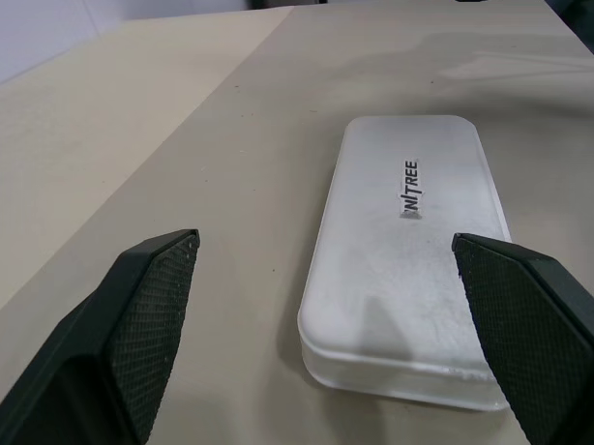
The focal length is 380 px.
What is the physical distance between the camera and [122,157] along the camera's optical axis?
1.043 ft

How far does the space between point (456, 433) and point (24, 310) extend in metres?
0.215

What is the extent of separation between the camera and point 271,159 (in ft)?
0.917

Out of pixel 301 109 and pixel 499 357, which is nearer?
pixel 499 357

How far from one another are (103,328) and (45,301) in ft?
0.592

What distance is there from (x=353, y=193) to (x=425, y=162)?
50mm

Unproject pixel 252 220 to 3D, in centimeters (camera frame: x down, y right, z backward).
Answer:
(-0.1, -2.6, -22.7)

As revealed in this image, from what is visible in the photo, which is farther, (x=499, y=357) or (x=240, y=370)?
(x=240, y=370)

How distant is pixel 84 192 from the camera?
28.4 cm

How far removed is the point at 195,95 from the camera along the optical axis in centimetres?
39.6

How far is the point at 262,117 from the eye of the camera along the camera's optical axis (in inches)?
13.33

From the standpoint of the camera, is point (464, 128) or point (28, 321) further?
point (464, 128)

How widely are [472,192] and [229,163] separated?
17.1 cm

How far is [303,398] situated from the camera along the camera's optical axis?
145mm

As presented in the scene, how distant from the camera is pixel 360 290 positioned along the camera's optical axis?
0.144 meters

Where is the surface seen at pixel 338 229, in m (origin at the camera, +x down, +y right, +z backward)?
(0.003, 0.018, -0.173)

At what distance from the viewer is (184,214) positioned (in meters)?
0.244

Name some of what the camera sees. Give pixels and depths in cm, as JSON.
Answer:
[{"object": "case", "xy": [411, 257], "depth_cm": 15.5}]
